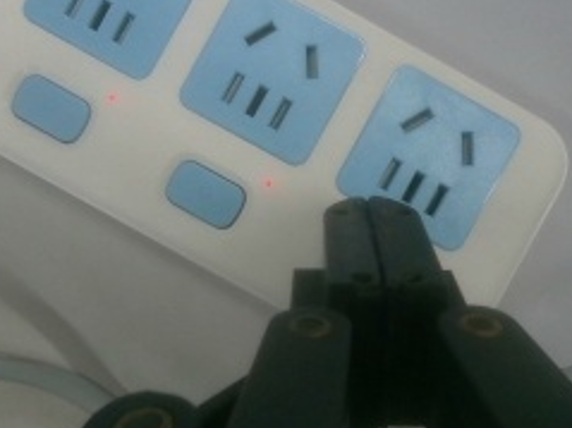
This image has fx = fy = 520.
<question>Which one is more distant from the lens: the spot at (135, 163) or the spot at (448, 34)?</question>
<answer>spot at (448, 34)</answer>
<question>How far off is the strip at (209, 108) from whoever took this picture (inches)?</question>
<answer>4.8</answer>
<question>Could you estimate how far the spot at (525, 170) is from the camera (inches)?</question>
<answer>4.7</answer>
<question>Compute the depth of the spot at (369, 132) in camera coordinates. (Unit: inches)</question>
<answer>4.8</answer>
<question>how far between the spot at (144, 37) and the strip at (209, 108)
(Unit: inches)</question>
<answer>0.9</answer>
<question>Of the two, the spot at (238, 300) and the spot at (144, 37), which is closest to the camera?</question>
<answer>spot at (144, 37)</answer>
